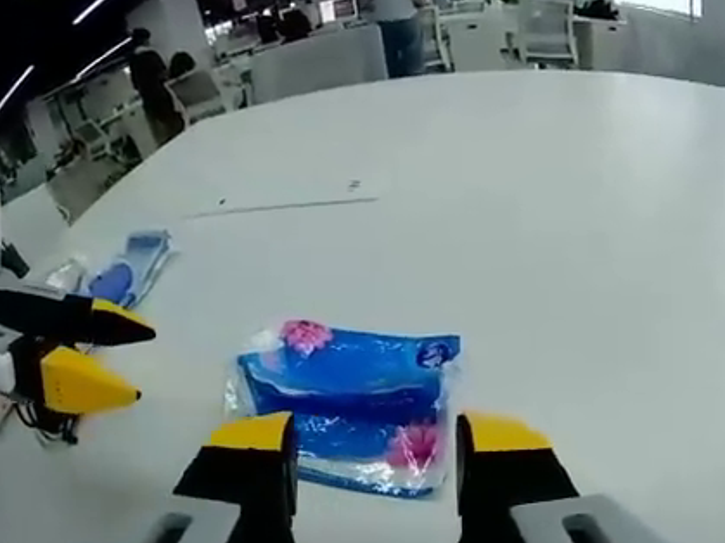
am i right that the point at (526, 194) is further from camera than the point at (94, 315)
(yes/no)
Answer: Yes.
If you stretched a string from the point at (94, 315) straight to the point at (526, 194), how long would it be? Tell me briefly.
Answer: Around 15.5 inches.
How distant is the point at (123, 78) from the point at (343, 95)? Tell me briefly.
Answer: Estimated: 206.4 inches.
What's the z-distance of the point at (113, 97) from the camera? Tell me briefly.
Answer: Roughly 156.4 inches.
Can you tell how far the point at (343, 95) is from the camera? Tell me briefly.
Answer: About 31.9 inches.
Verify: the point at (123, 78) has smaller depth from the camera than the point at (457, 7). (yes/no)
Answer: No.
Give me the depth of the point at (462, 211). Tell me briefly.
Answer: Roughly 13.7 inches from the viewpoint.
